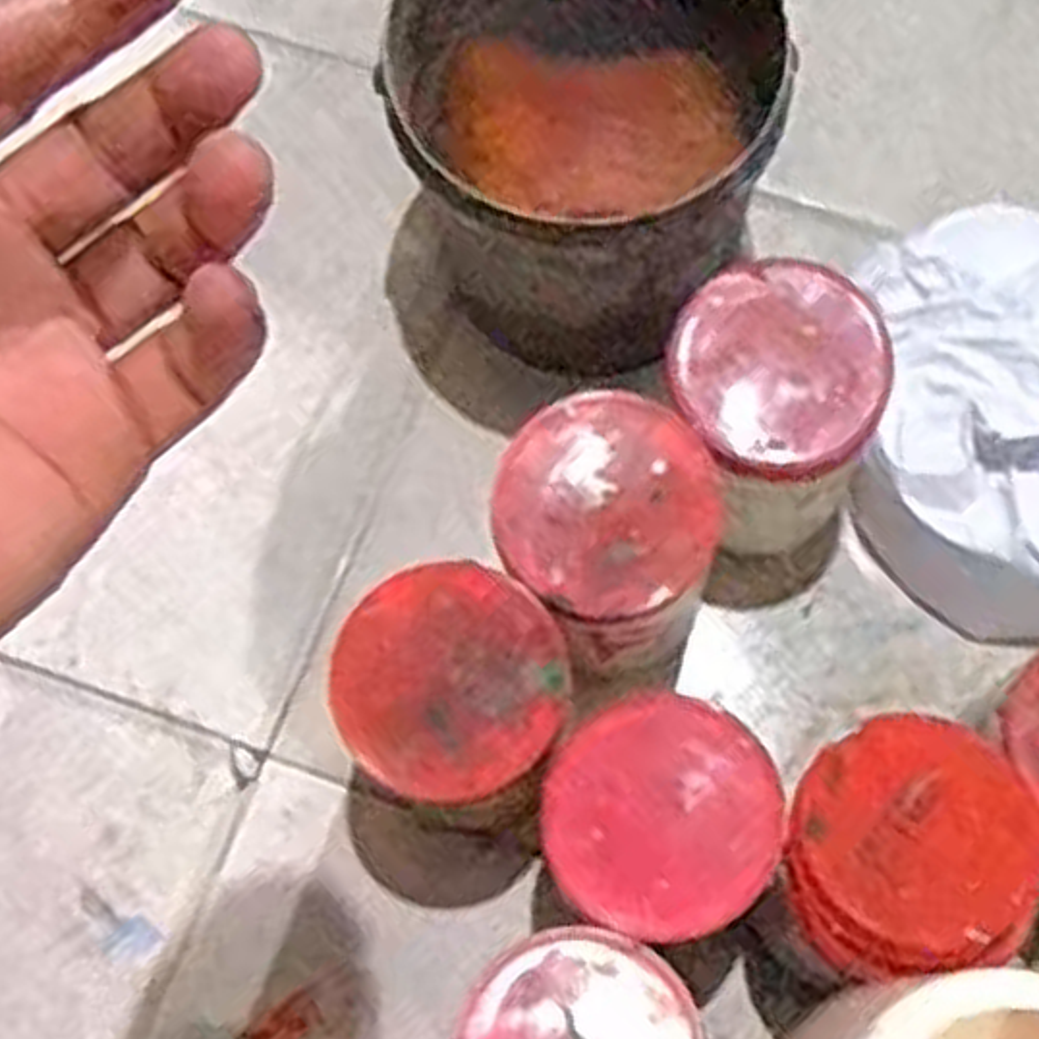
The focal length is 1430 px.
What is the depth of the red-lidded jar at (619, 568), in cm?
68.8
